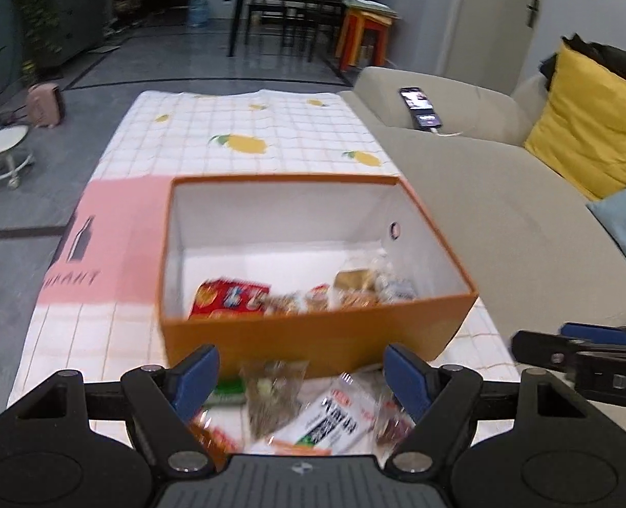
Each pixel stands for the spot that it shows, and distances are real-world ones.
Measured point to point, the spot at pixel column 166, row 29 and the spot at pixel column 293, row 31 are one hundred sixty-six centimetres apart.
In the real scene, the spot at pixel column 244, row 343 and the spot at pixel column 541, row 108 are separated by one hundred thirty-two centimetres, point to point.
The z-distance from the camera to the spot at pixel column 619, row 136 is seventy-four centimetres.
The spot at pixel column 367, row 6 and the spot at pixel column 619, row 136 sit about two hundred seventeen centimetres from each other.
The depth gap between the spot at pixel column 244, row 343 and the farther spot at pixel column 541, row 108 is eighty centimetres.
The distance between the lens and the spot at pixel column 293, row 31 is three hundred forty-seven centimetres.
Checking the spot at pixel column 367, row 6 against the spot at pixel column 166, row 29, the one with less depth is the spot at pixel column 367, row 6.
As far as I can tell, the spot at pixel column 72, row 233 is forty-nine centimetres from the camera.
